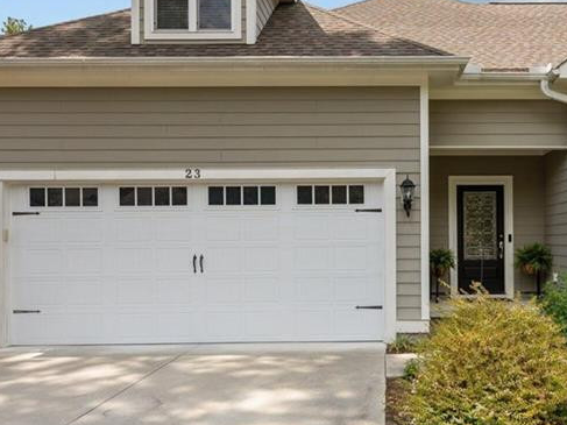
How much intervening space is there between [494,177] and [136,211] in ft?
19.0

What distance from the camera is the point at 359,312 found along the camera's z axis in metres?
7.32

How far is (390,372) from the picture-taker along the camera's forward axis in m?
5.86

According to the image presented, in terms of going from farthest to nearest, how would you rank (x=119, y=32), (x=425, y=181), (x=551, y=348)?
(x=119, y=32) → (x=425, y=181) → (x=551, y=348)

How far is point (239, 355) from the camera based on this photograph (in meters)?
7.01

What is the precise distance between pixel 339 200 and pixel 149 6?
3.67 metres

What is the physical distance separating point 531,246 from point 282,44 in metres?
5.20

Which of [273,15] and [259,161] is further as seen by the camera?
[273,15]

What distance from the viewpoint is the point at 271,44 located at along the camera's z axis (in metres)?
7.73

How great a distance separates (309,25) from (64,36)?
3.29 meters

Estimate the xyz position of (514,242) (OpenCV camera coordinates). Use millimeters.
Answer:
(4066, 524, 9233)

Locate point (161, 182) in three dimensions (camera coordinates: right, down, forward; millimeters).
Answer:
(-1515, -386, 7830)

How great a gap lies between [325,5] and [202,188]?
5500 millimetres

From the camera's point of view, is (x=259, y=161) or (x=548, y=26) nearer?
(x=259, y=161)

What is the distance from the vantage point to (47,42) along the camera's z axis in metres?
8.26

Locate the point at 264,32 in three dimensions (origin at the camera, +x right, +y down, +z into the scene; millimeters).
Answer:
(-195, -2557, 8263)

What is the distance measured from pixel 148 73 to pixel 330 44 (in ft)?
7.62

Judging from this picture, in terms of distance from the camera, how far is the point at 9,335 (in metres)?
8.14

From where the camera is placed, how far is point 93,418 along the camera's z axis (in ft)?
16.4

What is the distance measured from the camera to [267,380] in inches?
230

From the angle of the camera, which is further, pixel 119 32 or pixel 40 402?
pixel 119 32

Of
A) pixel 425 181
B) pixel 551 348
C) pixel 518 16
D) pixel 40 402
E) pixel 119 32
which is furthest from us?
pixel 518 16

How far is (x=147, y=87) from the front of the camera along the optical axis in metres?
7.88
